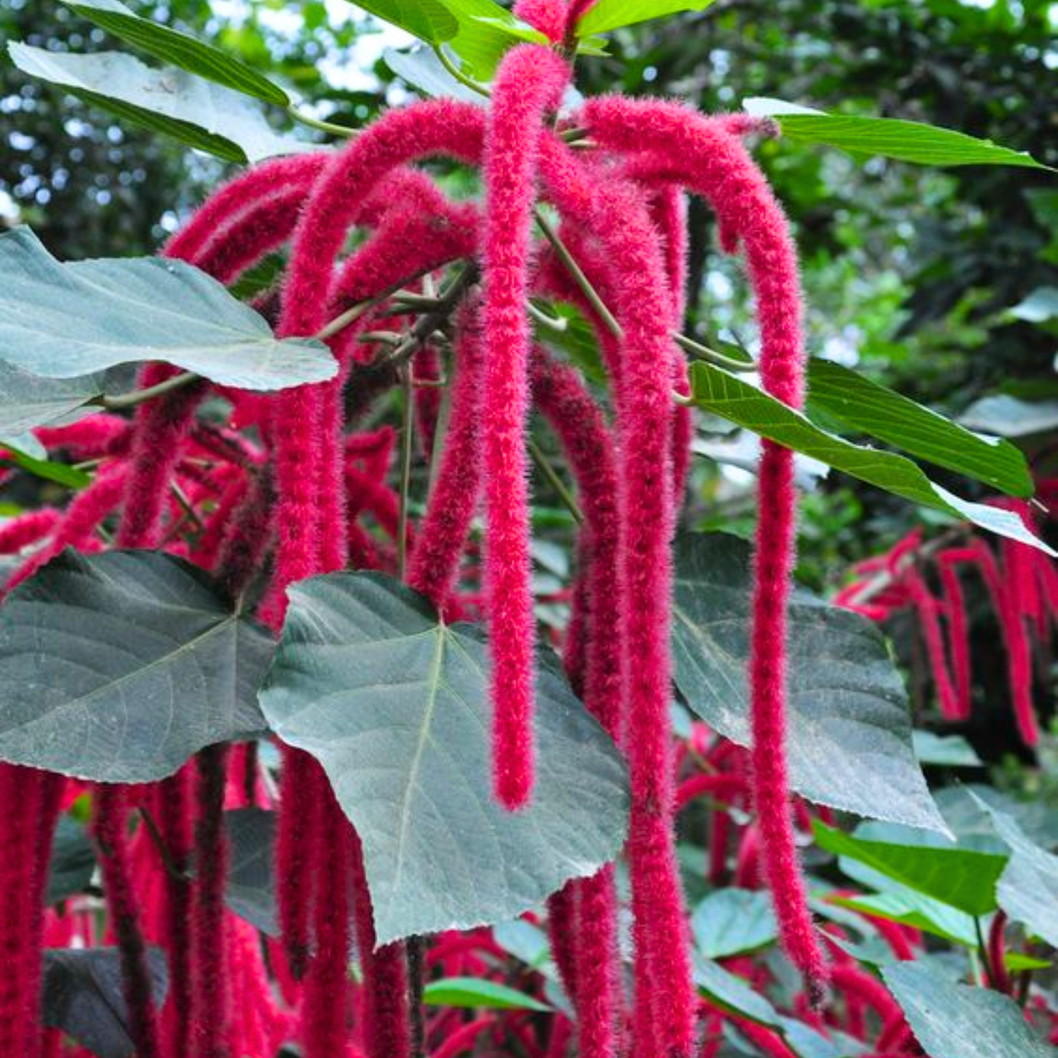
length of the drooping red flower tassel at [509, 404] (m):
0.267
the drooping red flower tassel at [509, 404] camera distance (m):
0.719
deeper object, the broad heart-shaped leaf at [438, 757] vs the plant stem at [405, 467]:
plant stem
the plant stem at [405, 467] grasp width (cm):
0.4
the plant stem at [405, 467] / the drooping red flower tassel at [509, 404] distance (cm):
26.2
